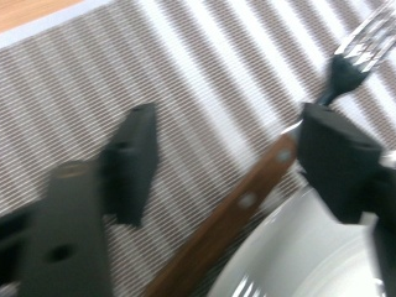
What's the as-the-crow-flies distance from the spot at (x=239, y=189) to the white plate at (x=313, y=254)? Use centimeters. about 4.6 cm
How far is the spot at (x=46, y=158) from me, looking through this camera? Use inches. about 5.1 in
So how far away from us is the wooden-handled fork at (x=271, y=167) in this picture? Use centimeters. about 13.2 cm
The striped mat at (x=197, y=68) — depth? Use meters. about 0.142 m
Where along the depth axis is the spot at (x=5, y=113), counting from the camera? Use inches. about 5.2 in
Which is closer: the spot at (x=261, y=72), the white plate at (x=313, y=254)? the white plate at (x=313, y=254)
